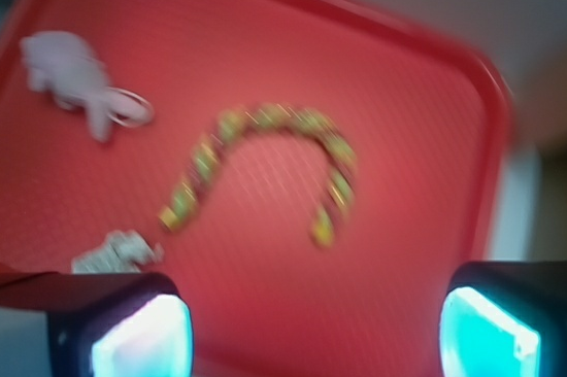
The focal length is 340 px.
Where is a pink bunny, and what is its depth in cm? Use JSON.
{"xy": [60, 61], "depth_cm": 26.8}
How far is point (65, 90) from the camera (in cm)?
26.8
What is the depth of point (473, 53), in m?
0.320
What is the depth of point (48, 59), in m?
0.267
